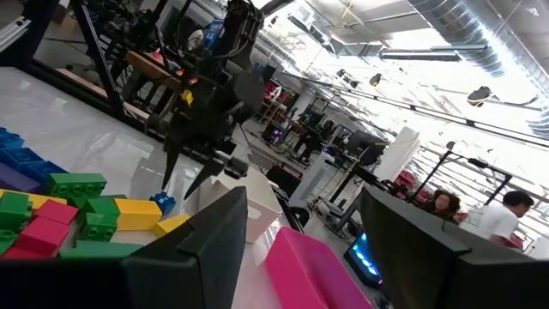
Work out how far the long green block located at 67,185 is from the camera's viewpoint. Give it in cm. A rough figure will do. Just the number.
33
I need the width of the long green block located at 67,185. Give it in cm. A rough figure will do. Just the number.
3
